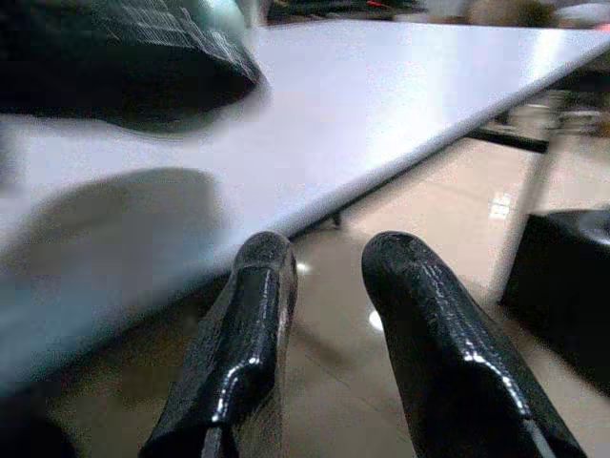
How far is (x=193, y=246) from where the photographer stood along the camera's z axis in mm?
162

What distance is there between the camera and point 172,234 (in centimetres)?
17.0

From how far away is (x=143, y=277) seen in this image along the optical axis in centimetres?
14.6

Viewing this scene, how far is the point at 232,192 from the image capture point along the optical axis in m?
0.204

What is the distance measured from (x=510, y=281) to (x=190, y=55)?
110.5cm

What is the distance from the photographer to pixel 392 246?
0.085 metres

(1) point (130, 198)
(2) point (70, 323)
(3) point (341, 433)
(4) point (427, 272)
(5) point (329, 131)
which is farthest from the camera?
(3) point (341, 433)

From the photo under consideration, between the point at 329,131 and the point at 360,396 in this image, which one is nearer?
the point at 329,131

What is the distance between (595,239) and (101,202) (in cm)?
94.4

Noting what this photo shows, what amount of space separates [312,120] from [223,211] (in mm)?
148

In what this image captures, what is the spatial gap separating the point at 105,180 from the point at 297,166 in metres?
0.110

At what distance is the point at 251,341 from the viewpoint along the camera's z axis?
6.1 centimetres

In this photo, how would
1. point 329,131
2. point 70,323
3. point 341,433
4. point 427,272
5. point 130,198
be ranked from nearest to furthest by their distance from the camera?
point 427,272 → point 70,323 → point 130,198 → point 329,131 → point 341,433

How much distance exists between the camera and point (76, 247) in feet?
0.534

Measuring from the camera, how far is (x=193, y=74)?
0.333 feet

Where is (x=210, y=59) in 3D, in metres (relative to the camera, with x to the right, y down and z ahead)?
(-0.024, -0.043, 0.101)

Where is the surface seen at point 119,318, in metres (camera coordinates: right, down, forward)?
(-0.064, 0.033, 0.133)

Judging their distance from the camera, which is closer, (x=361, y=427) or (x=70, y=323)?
(x=70, y=323)

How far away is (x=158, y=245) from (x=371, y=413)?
0.813 metres

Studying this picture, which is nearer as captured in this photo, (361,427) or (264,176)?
(264,176)

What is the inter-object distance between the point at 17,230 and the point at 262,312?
0.539 ft

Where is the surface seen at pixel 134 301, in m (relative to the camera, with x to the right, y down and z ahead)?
(-0.060, 0.028, 0.137)

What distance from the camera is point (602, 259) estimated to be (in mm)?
787
